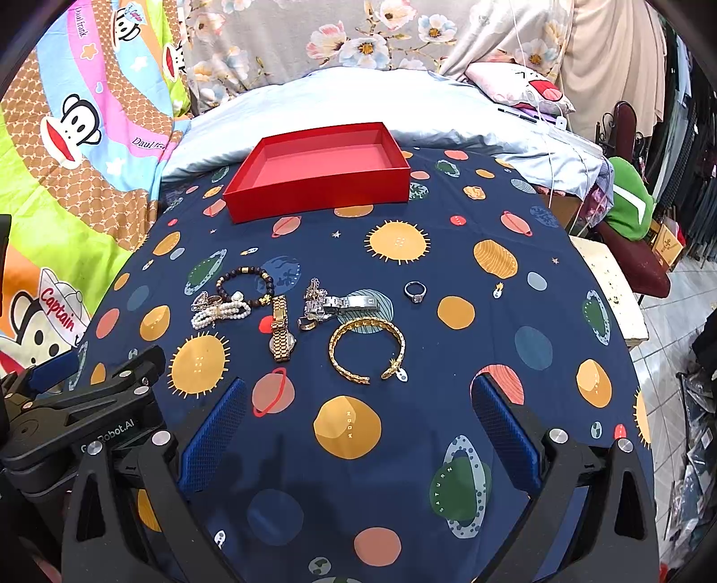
Q: I'm trying to figure out if the silver watch located at (345, 302) or the pale blue pillow located at (336, 107) is closer to the camera. Which?
[1] the silver watch
[2] the pale blue pillow
A: [1]
Q: Need the closer of the gold watch located at (282, 331) and the point at (393, 177) to the camera.
[1] the gold watch located at (282, 331)
[2] the point at (393, 177)
A: [1]
Q: Report the depth value at the point at (239, 340).
[1] 23.2 cm
[2] 11.0 cm
A: [1]
Q: What is the distance between the camera and the empty red box located at (314, 201)?
[1] 118.6 cm
[2] 224.8 cm
[3] 62.6 cm
[4] 33.1 cm
A: [4]
Q: How far is the pale blue pillow located at (336, 107) from the gold watch located at (282, 331)?
[1] 227.7 cm
[2] 100.1 cm
[3] 151.0 cm
[4] 66.3 cm
A: [4]
Q: what is distance of the point at (276, 108) to the camera
[1] 68.1 cm
[2] 131.8 cm
A: [1]
Q: camera to the point at (196, 142) distance pls
[1] 12.6 cm
[2] 54.5 cm
[3] 26.2 cm
A: [2]
